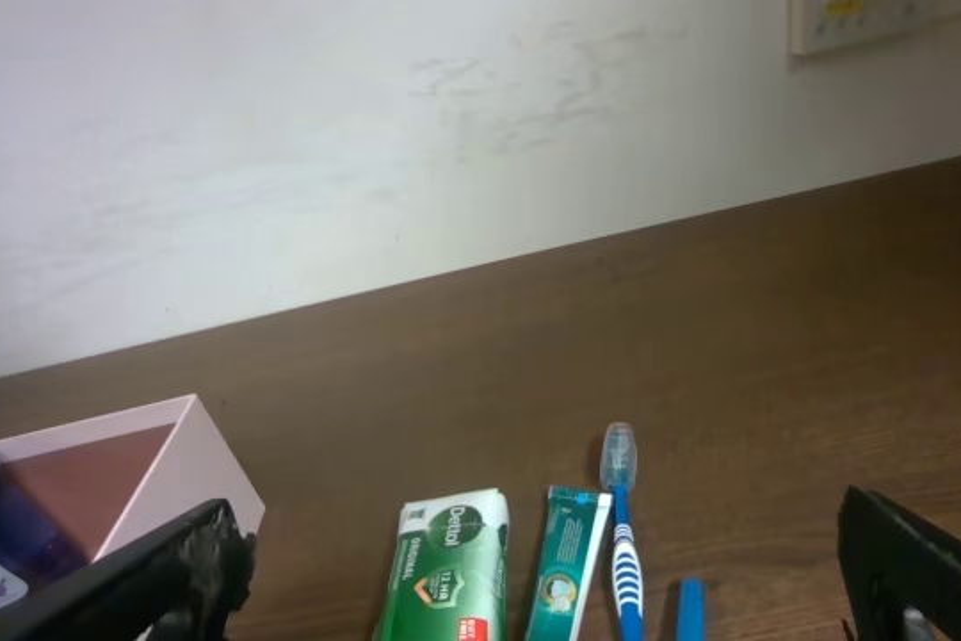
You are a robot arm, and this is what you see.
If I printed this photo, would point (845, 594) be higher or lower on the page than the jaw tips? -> Lower.
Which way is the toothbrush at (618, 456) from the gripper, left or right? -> Right.
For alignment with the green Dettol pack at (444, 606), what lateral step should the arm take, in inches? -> Left: 1.2 inches.
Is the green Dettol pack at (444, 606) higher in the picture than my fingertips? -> No.
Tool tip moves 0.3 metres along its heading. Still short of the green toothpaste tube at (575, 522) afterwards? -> No.
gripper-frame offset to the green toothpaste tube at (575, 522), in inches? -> Right: 1.1 inches / down: 5.6 inches / forward: 5.9 inches.
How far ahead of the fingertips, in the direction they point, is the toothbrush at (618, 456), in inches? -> 7.1 inches.
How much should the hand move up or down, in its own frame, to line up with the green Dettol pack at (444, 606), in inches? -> Down: 5.5 inches.
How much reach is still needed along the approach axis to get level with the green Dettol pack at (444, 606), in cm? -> 9.8 centimetres.
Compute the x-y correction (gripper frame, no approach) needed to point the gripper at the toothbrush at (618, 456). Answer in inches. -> Right: 2.1 inches / down: 5.0 inches.
